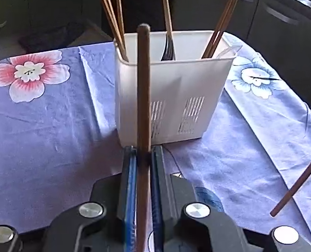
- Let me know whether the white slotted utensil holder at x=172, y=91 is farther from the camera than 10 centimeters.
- Yes
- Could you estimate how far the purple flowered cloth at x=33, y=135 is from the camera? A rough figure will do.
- Approx. 41 centimeters
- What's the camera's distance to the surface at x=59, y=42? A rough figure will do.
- Approx. 181 centimeters
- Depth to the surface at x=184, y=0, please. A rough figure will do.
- Approx. 113 centimeters
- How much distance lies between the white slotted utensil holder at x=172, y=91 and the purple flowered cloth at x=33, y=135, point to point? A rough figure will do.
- Approx. 22 centimeters
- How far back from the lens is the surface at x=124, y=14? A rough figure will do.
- Approx. 153 centimeters
